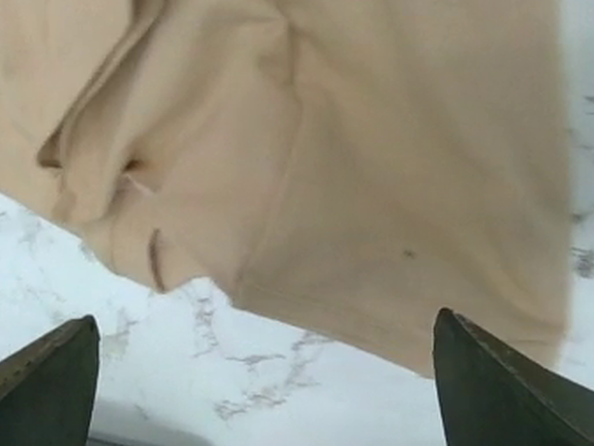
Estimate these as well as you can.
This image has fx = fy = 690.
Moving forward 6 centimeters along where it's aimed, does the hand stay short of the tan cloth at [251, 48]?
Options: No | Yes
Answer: Yes
